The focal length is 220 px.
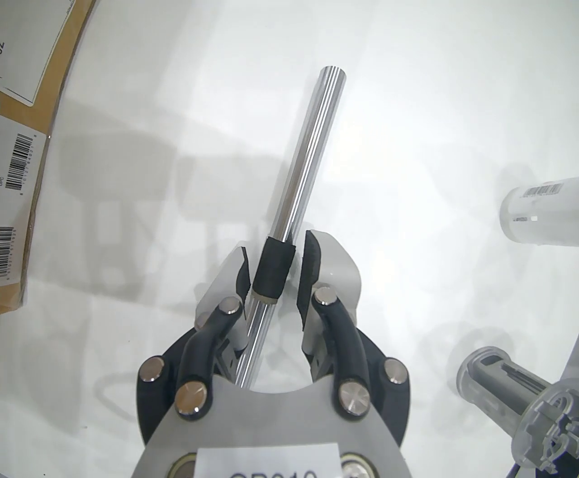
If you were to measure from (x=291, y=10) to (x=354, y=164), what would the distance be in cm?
57.5

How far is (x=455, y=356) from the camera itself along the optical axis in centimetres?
73.9

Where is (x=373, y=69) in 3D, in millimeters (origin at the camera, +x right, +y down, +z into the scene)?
(306, -554, 701)

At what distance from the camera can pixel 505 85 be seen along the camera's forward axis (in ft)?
2.444

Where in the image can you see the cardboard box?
[21, 158]

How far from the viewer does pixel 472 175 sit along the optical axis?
0.743 metres

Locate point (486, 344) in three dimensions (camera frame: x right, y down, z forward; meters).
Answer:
(0.744, 0.398, 0.740)

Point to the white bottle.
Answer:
[538, 217]

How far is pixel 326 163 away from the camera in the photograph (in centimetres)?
69.6

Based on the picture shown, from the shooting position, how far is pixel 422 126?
71.6 centimetres

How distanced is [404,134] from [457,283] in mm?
546

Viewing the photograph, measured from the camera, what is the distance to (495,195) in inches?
29.53

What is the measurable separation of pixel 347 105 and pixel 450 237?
22.50 inches

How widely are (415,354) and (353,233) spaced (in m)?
0.470

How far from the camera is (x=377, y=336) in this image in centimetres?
71.1

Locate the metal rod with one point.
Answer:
[307,149]

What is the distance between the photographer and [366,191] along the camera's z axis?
0.705 metres
